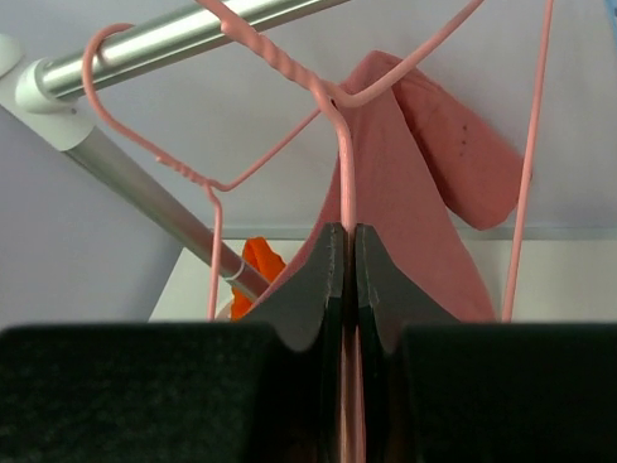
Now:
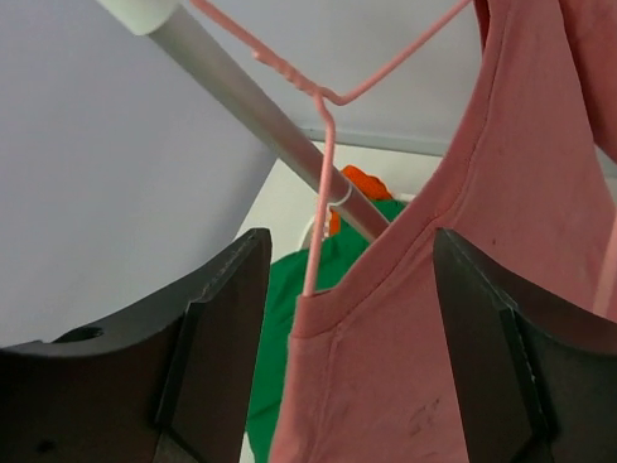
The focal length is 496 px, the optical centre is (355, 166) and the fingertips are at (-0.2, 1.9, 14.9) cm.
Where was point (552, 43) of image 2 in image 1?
[396, 134]
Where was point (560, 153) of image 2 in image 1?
[416, 219]
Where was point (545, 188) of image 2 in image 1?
[406, 248]
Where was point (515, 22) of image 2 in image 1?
[362, 121]
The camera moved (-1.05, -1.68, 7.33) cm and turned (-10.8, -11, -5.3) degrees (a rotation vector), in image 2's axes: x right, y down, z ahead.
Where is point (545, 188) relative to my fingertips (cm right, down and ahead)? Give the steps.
Match in image 1: (406, 248)
Lens distortion: small
Corrected for the turn = (406, 248) rotated by (10.8, 11, 5.3) degrees = (500, 164)
Parallax in x = 500 - 545 = -45 px
Pixels from centre = 500 - 355 = 145 px
Depth = (focal length * move right - pixels from centre * move ahead) / parallax = (496 * (-1.05) - 145 * 7.33) / (-45) = (-520.8 - 1062.85) / (-45) = -1583.65 / (-45) = 35.2 cm
Right of the camera = (x - centre x) * depth / focal length = (545 - 355) * 35.2 / 496 = 13.5 cm
Down from the camera = (y - centre y) * depth / focal length = (188 - 166) * 35.2 / 496 = 1.6 cm
From the fingertips = (right, down, depth) - fingertips = (13.5, 1.6, 35.2) - (-0.2, 1.9, 14.9) = (13.7, -0.3, 20.3) cm
Would the fingertips close on that exact spot? no
